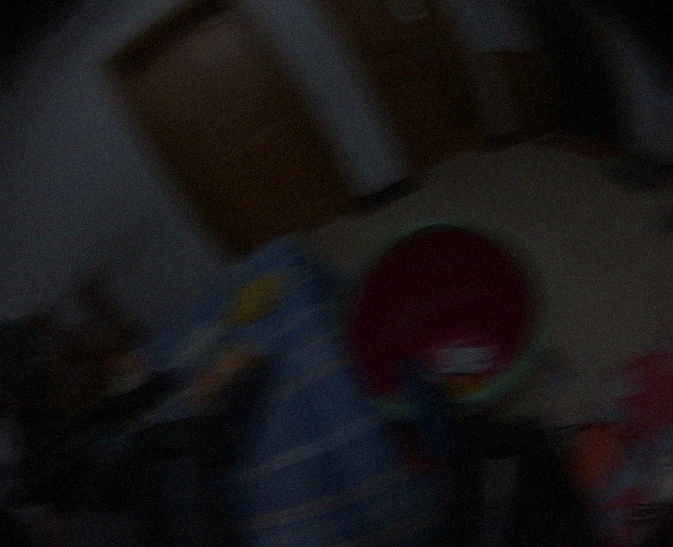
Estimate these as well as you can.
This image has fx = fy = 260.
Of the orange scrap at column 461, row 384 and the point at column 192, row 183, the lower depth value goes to the orange scrap at column 461, row 384.
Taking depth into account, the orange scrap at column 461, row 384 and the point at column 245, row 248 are 67.3 inches apart.
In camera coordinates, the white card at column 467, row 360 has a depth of 15.8 inches.
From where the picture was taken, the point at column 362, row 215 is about 66.1 inches away.
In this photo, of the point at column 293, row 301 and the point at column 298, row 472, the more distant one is the point at column 293, row 301.
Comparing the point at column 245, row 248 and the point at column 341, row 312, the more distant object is the point at column 245, row 248.
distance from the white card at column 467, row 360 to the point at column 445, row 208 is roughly 46.1 inches
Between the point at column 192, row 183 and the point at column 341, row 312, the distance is 61.9 inches.
